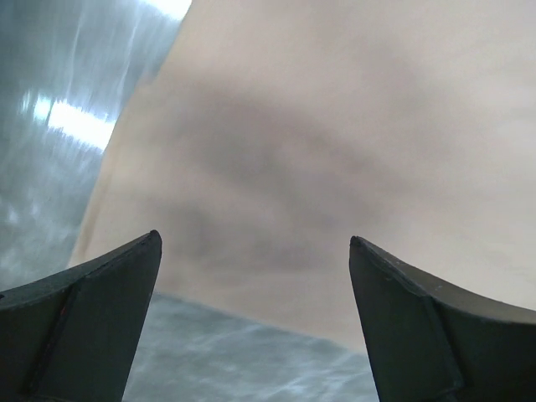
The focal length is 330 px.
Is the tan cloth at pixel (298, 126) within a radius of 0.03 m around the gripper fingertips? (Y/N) N
